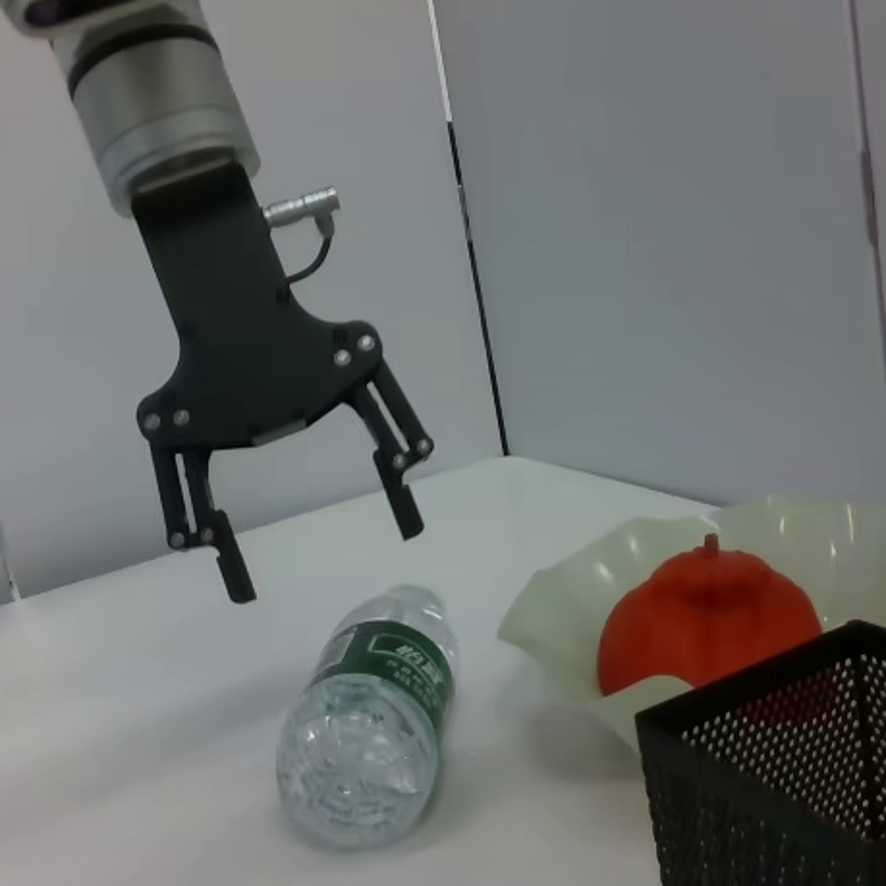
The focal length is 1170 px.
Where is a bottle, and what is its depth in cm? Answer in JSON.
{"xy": [371, 730], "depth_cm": 42.5}
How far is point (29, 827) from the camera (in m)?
0.501
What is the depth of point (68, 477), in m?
0.864
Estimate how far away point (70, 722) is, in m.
0.601
